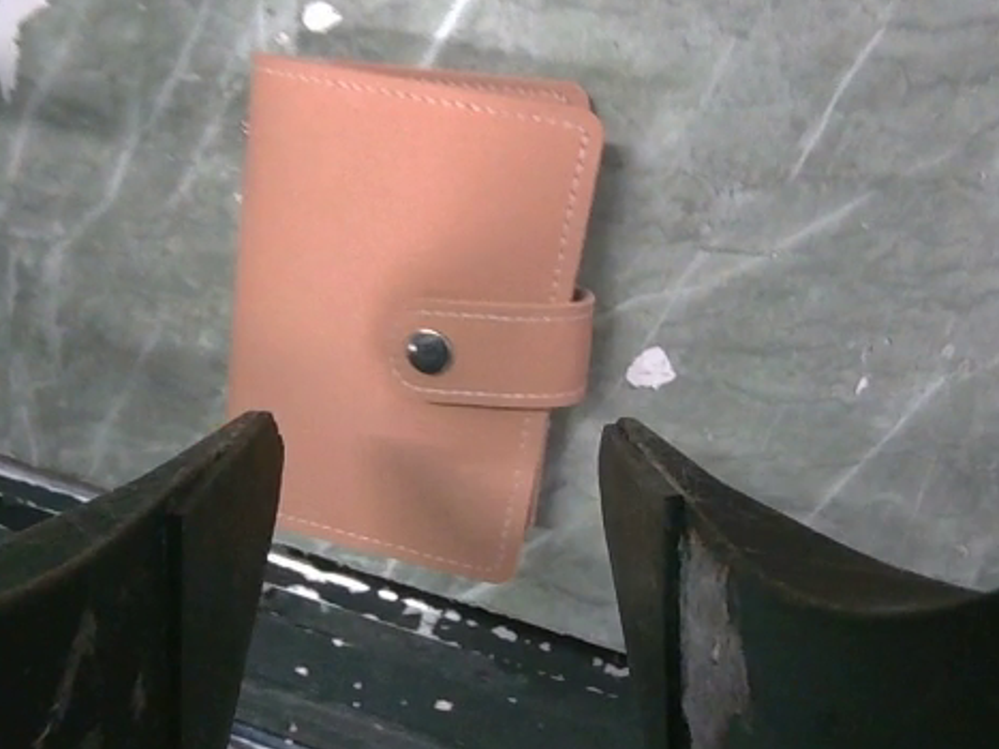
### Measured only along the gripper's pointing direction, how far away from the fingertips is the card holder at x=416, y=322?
Around 0.029 meters

